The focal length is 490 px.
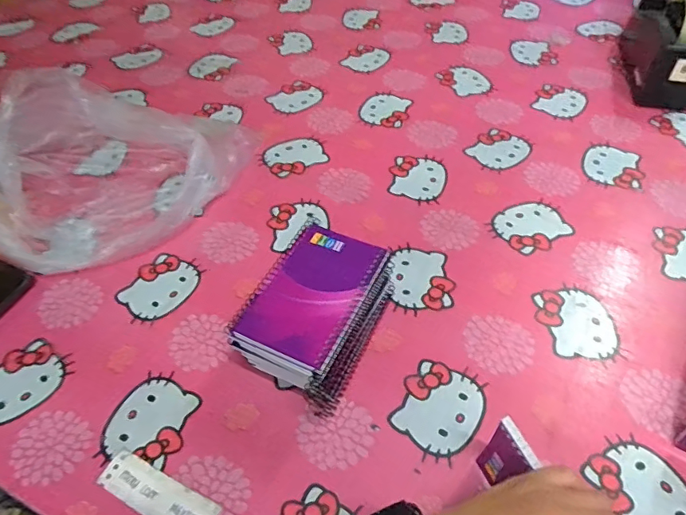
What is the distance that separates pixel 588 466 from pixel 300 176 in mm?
449

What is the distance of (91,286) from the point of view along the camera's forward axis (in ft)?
1.772

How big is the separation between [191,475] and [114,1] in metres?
1.052

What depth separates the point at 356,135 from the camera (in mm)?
680

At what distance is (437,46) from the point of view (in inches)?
32.61

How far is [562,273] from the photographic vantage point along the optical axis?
50.8 cm

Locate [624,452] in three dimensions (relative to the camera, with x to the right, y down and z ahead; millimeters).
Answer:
(234, 162, 393)

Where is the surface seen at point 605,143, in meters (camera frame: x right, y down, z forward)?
(0.353, -0.154, 0.637)

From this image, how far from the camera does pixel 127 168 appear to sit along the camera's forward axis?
657 mm

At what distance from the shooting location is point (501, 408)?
0.422 metres

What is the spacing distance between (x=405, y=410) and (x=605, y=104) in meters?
0.551

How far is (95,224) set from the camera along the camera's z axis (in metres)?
0.578

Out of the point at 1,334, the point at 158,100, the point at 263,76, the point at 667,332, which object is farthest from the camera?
the point at 158,100

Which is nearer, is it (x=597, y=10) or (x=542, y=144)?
(x=542, y=144)

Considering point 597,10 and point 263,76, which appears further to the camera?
point 597,10

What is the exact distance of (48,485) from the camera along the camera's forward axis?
41.4 cm

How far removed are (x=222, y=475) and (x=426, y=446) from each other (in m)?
0.173

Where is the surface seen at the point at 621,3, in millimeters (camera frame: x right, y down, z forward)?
(525, -479, 892)

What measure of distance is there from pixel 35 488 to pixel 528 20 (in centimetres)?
97.1

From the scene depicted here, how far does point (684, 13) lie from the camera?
0.635 m

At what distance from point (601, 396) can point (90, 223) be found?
57.1 centimetres

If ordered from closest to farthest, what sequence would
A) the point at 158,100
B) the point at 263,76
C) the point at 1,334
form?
the point at 1,334 < the point at 263,76 < the point at 158,100

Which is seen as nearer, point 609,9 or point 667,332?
point 667,332
